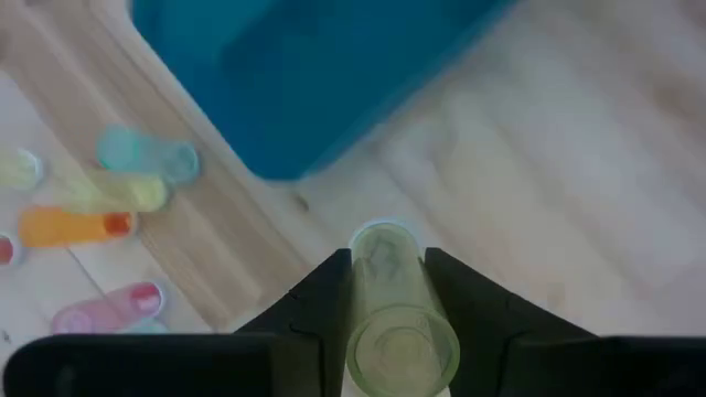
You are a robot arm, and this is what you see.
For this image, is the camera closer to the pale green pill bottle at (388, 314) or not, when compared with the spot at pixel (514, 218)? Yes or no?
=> yes
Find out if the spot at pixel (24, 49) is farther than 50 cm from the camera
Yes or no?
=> no
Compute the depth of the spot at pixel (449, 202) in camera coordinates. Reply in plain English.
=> The camera is separated from the spot at pixel (449, 202) by 22.7 cm.
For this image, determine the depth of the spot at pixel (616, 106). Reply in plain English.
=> The spot at pixel (616, 106) appears at a camera distance of 21.9 cm.
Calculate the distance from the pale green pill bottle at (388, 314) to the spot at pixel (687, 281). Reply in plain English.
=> The spot at pixel (687, 281) lies at a distance from the pale green pill bottle at (388, 314) of about 24.2 cm.
